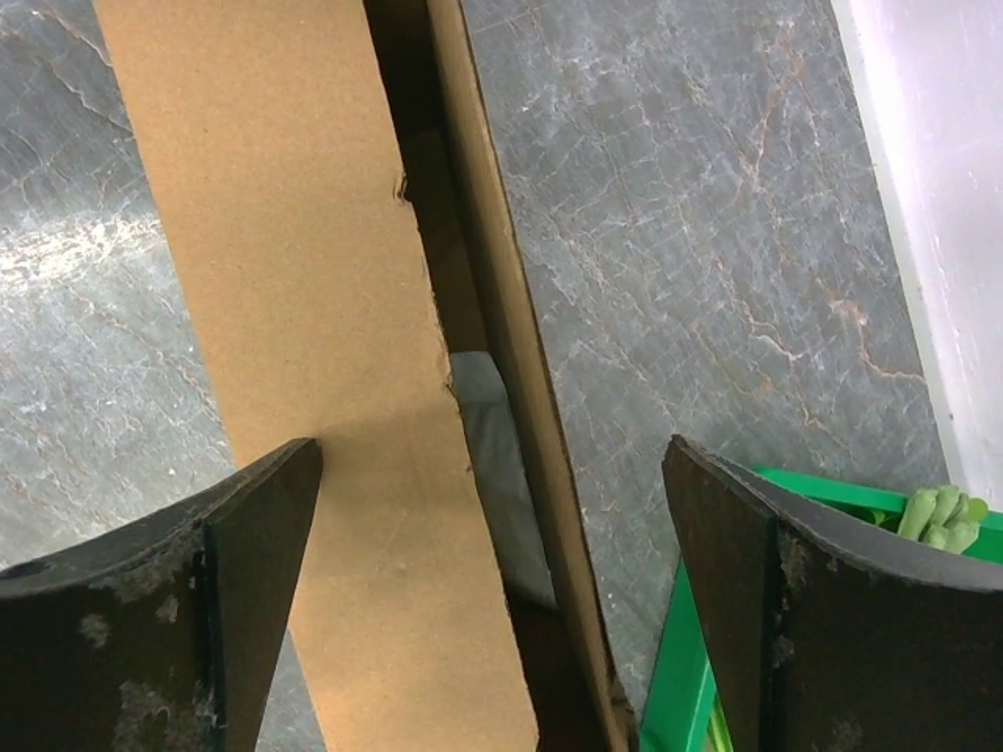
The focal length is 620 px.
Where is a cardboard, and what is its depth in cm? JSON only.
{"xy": [256, 101], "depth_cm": 13.9}
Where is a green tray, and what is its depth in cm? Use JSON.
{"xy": [684, 690], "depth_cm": 36.1}
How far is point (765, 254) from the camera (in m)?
0.40
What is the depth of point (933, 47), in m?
0.39
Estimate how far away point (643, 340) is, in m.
0.38
